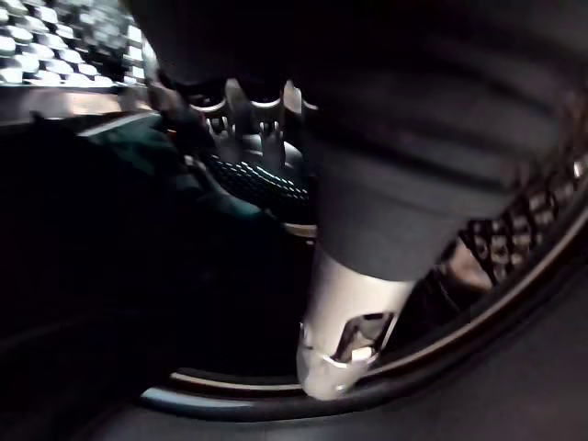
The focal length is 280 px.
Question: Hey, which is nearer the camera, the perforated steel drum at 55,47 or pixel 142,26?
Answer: pixel 142,26

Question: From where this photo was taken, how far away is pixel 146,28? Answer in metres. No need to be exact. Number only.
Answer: 0.07

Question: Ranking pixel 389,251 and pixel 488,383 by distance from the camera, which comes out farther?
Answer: pixel 488,383

